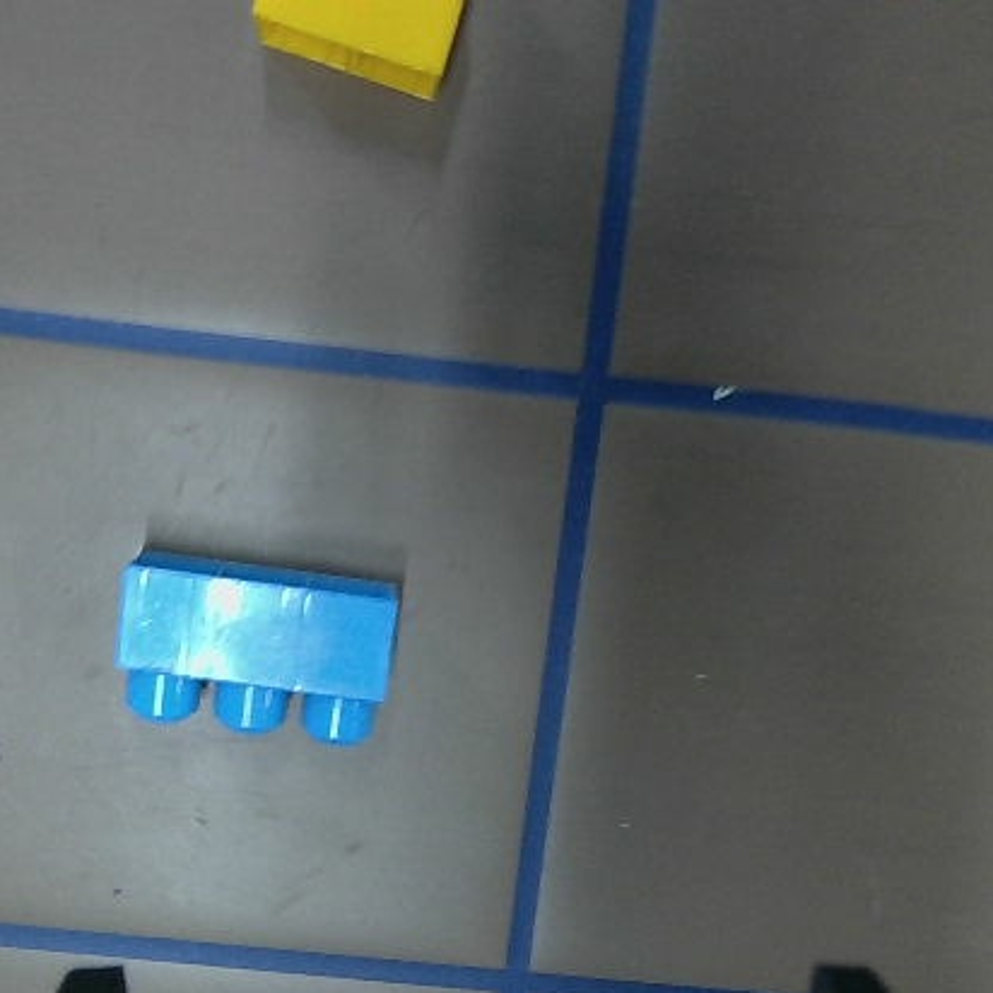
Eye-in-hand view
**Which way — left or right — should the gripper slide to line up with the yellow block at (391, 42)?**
left

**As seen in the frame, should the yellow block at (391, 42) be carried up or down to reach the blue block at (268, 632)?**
down

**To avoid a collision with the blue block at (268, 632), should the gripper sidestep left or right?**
right

